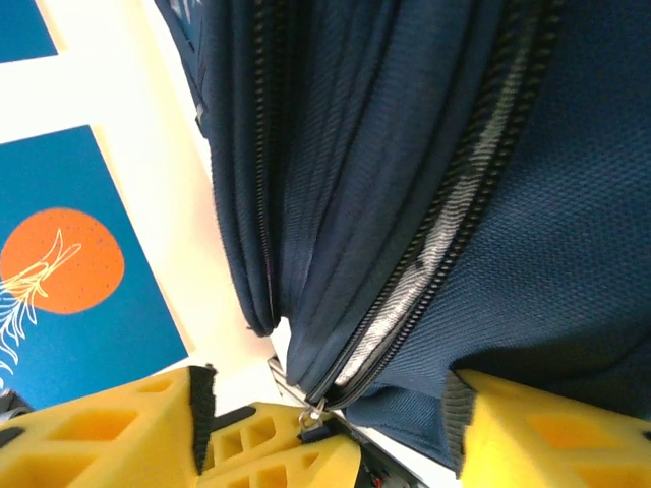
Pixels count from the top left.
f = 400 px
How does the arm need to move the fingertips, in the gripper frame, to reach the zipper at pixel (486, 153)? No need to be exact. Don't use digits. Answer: Right three centimetres, up six centimetres and back zero centimetres
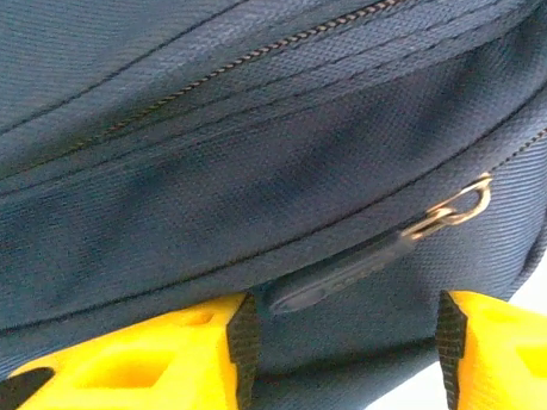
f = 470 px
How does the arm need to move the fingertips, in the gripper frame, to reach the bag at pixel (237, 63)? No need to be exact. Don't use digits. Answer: Left two centimetres, up five centimetres and forward zero centimetres
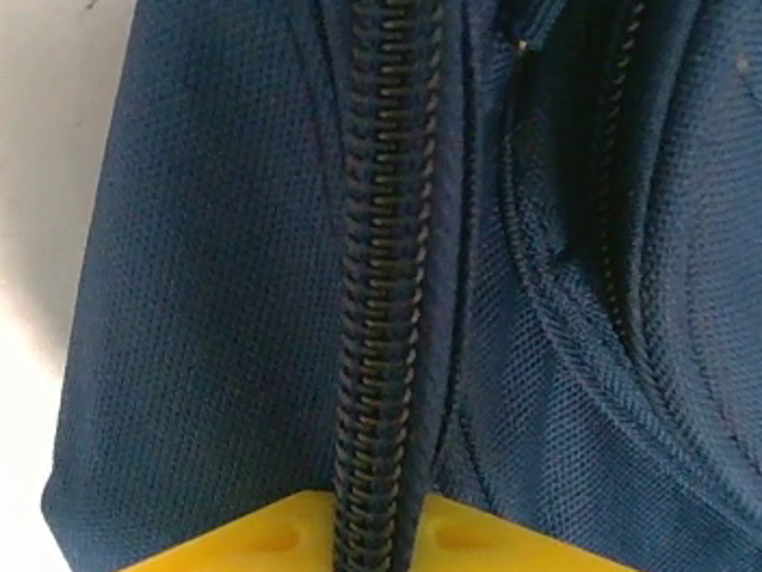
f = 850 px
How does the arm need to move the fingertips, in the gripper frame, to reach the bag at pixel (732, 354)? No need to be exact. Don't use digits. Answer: Right five centimetres, up zero centimetres and forward three centimetres
